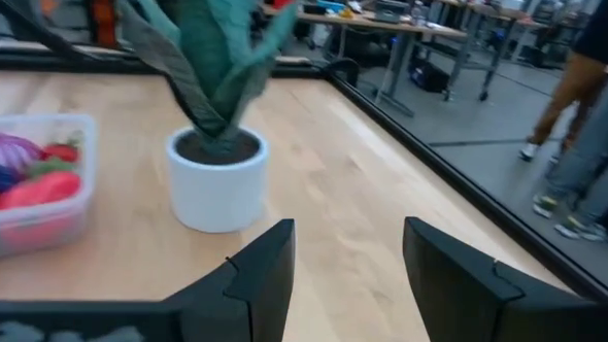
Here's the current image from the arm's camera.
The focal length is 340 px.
- Camera-to-spot at pixel (204, 109) range?
A. 0.264 m
B. 0.387 m
C. 0.180 m
D. 0.568 m
- A.
- Is the spot at pixel (407, 29) in front of the spot at pixel (2, 278), as seen from the camera?
A. No
B. Yes
- A.
- The spot at pixel (559, 215) farther than the spot at pixel (149, 208) by?
A. 0.273 m
B. 0.917 m
C. 1.681 m
D. 0.500 m
- C.
